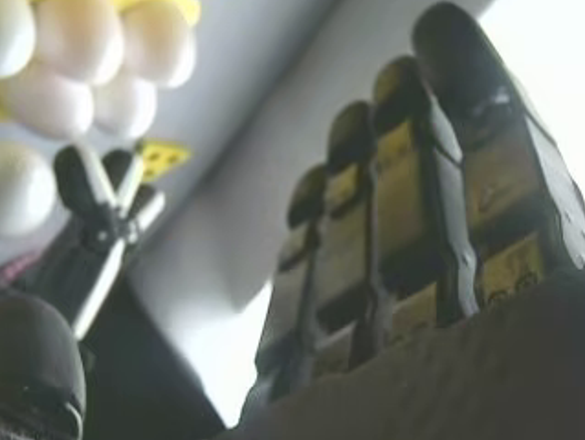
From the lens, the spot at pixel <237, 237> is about 55 centimeters away.
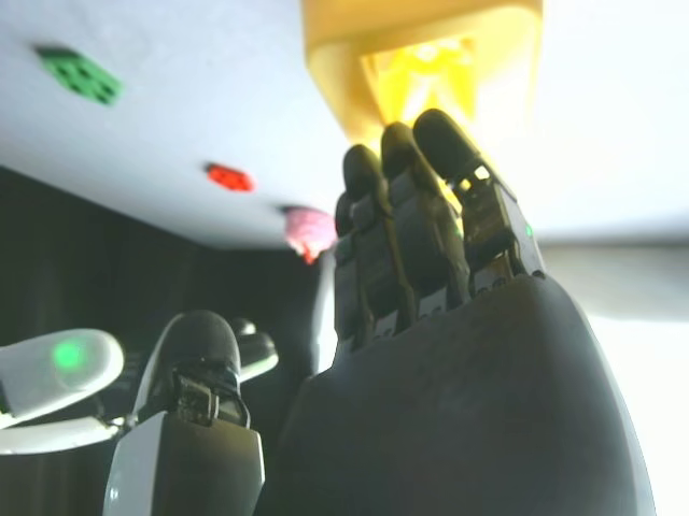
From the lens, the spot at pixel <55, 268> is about 57 centimeters away.
